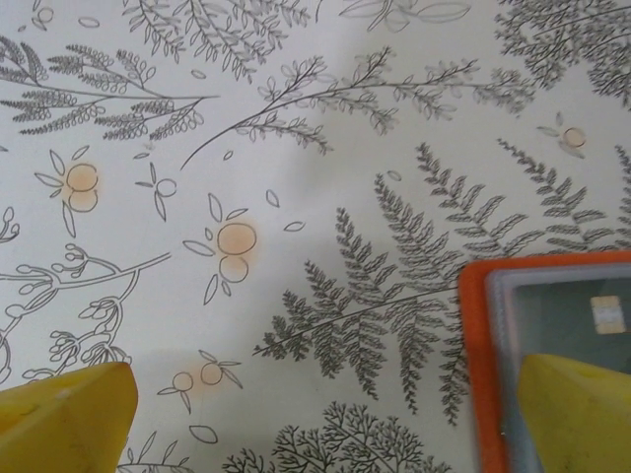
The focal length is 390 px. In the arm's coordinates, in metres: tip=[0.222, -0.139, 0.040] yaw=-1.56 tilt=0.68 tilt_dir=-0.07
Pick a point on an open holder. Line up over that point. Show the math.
Open holder: pixel (475, 335)
Going straight down, the gripper lands at: (320, 365)
Gap right in the image ≈ 0.049 m
Gap up in the image ≈ 0.008 m
Image right, in the arm's axes = (cos(yaw), sin(yaw)) = (cos(-1.56), sin(-1.56)) = (0.011, -1.000)
Image up, in the arm's axes = (-sin(yaw), cos(yaw)) = (1.000, 0.011)
Move = gap right * image right + gap up * image up = 0.049 * (0.011, -1.000) + 0.008 * (1.000, 0.011) = (0.009, -0.049) m
New position = tip + move = (0.222, -0.139) + (0.009, -0.049) = (0.231, -0.188) m
Distance to move = sqrt(0.009^2 + (-0.049)^2) = 0.050 m
Lined up before moving (within 0.02 m)? 0.050 >= 0.02, so no
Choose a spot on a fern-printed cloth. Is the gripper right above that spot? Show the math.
Fern-printed cloth: pixel (296, 148)
Going straight down, the gripper lands at: (320, 365)
Gap right in the image ≈ -0.007 m
Gap up in the image ≈ 0.073 m
Image right, in the arm's axes = (cos(yaw), sin(yaw)) = (cos(-1.56), sin(-1.56)) = (0.011, -1.000)
Image up, in the arm's axes = (-sin(yaw), cos(yaw)) = (1.000, 0.011)
Move = gap right * image right + gap up * image up = -0.007 * (0.011, -1.000) + 0.073 * (1.000, 0.011) = (0.073, 0.008) m
New position = tip + move = (0.222, -0.139) + (0.073, 0.008) = (0.295, -0.131) m
Distance to move = sqrt(0.073^2 + 0.008^2) = 0.073 m
Lined up (within 0.02 m)? 0.073 >= 0.02, so no
